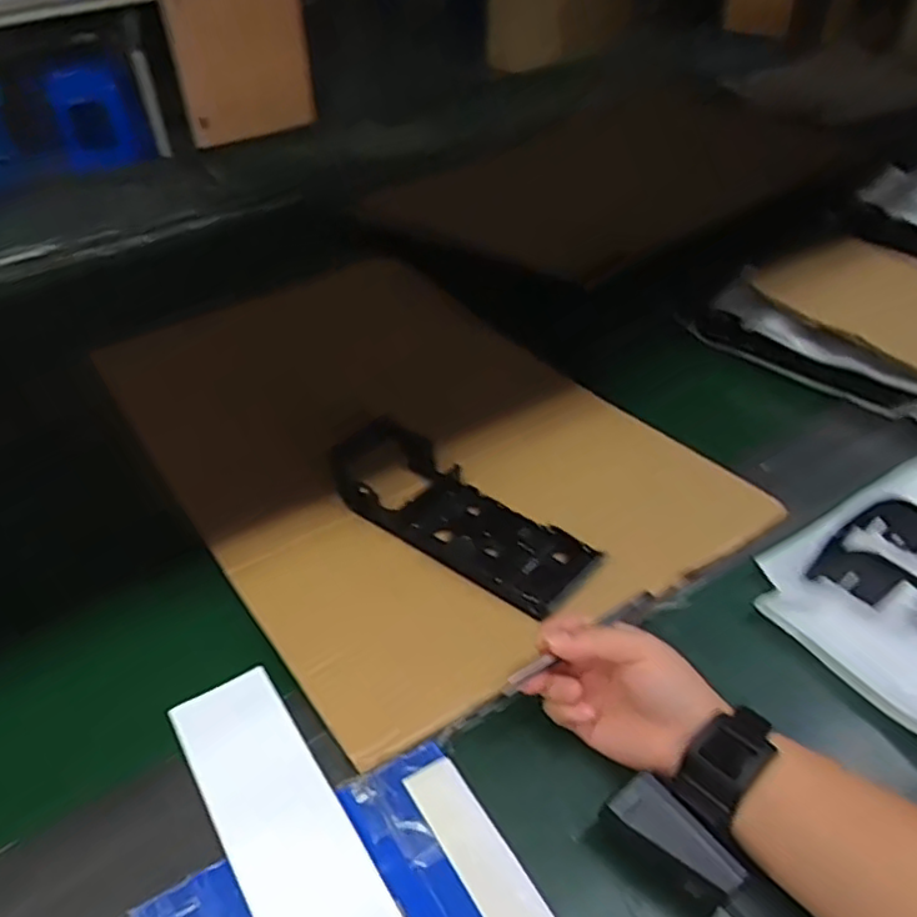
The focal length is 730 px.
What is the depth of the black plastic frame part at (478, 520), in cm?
56.2
